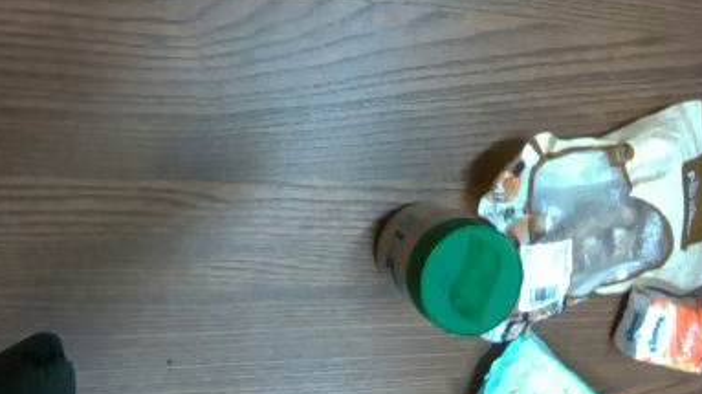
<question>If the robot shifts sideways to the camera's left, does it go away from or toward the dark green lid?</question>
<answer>Away from.</answer>
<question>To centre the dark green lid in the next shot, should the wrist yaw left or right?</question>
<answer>Right.</answer>
